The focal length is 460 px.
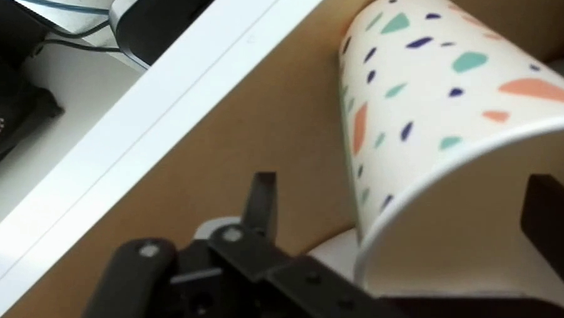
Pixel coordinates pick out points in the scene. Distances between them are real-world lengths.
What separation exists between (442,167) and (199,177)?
0.134 m

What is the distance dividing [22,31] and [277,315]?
45.64 inches

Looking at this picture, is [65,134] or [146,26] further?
[65,134]

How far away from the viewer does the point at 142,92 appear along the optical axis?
21.5cm

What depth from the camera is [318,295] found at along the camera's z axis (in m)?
0.088

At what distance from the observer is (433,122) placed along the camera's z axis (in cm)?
11.8

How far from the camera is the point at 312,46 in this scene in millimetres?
190

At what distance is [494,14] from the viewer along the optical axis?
233mm

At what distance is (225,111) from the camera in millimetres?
194

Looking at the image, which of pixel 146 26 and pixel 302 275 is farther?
pixel 146 26

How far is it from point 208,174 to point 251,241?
0.350 feet

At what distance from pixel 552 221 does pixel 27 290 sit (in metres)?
0.216

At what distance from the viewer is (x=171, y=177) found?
20.7 centimetres

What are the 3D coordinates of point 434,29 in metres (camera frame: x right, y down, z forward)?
(0.053, -0.044, 0.153)

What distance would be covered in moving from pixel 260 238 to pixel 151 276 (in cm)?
2.8

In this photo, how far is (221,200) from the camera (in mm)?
236

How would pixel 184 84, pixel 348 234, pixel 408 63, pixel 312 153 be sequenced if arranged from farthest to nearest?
pixel 348 234
pixel 312 153
pixel 184 84
pixel 408 63

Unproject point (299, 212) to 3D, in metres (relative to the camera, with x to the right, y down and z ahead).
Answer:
(0.011, 0.032, 0.282)

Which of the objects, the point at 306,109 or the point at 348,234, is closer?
the point at 306,109

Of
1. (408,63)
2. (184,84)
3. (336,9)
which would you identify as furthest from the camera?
(184,84)

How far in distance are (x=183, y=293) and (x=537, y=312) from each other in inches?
3.06

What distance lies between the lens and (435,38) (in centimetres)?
14.9

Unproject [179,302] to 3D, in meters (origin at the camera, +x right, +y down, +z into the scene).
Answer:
(-0.024, 0.034, 0.113)
